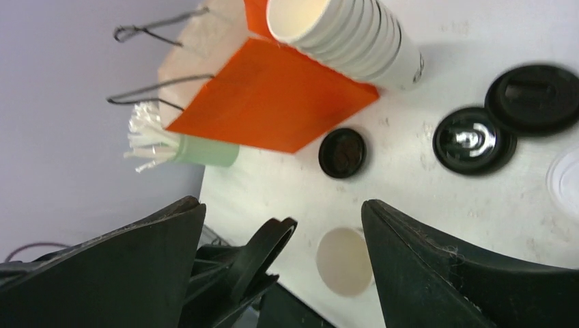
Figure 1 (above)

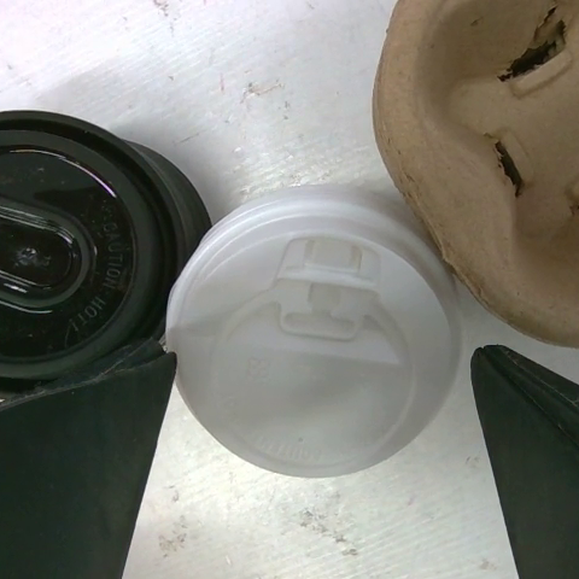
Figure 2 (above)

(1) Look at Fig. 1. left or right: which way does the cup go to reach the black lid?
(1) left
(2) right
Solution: 2
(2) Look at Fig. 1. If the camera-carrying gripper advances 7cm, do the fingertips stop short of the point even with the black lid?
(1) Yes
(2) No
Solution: 1
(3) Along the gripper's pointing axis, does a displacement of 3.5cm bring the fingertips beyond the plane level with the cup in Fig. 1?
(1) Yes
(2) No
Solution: 2
